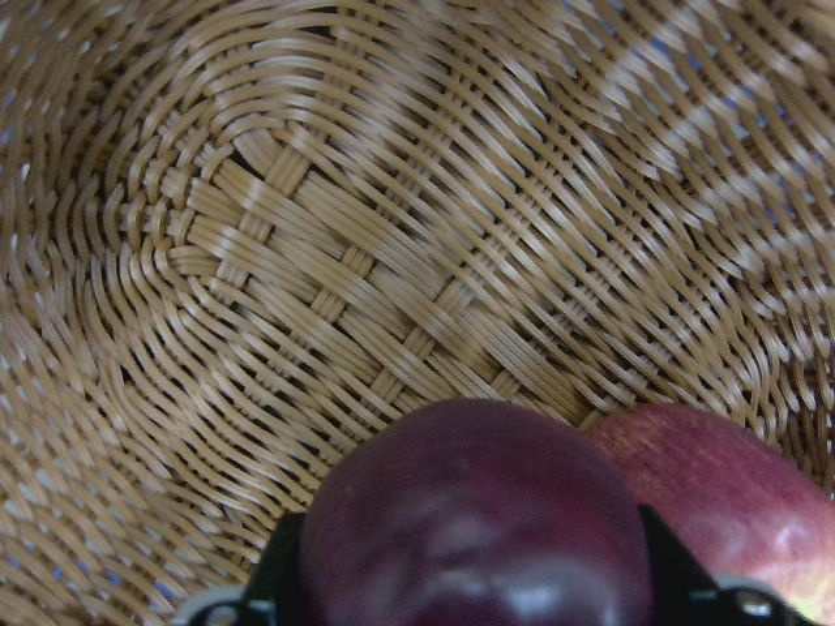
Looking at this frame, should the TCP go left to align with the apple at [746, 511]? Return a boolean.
false
